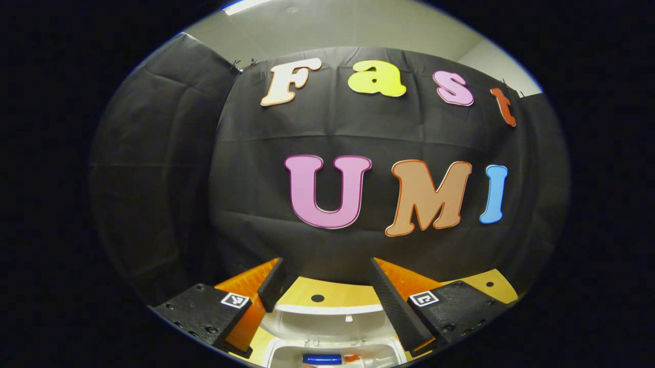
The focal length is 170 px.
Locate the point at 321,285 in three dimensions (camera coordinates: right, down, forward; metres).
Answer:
(-0.021, 0.491, 0.579)

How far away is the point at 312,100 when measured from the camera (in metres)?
0.518

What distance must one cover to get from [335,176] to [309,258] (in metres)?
0.383

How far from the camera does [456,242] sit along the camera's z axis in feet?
1.497

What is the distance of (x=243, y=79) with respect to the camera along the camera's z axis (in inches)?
23.05

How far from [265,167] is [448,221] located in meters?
0.721

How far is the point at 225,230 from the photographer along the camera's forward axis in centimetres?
63.9

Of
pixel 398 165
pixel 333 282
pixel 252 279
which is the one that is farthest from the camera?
pixel 333 282

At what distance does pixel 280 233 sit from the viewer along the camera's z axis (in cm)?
58.6

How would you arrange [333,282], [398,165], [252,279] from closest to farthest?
[252,279], [398,165], [333,282]

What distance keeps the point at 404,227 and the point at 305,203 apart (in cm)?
35.2

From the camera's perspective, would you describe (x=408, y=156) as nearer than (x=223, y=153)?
Yes

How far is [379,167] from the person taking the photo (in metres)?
0.480

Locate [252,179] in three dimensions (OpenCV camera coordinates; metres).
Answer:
(-0.291, -0.030, 0.590)

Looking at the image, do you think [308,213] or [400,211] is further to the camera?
[308,213]

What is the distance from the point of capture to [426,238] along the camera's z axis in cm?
48.5

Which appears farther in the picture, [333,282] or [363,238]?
[333,282]

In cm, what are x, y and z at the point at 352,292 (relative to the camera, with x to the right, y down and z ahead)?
(11.0, 50.1, 53.0)

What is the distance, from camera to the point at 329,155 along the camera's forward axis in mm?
514

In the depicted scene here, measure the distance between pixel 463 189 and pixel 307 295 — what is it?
753 mm

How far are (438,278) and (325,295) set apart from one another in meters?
0.520

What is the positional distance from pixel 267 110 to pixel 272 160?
0.242 meters

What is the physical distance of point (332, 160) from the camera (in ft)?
1.684
